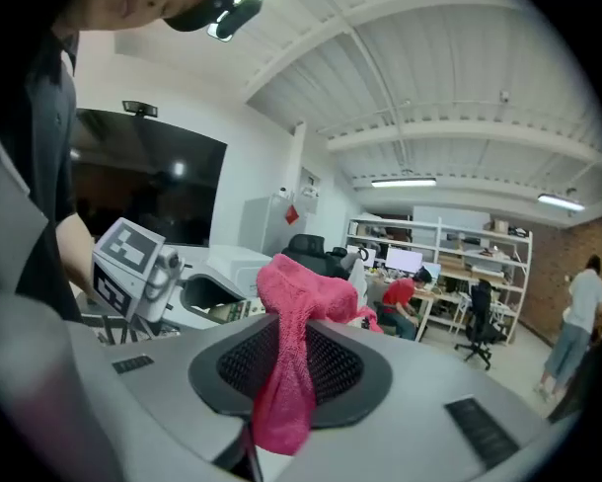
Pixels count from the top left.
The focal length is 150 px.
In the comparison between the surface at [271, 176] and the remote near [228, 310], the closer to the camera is the remote near [228, 310].
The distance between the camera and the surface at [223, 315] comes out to 0.18 metres.
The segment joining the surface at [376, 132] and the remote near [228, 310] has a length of 2.54 metres.
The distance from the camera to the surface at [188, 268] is 0.18 metres.
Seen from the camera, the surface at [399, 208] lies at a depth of 3.84 metres.
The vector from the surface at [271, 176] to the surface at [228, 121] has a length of 0.86 metres.
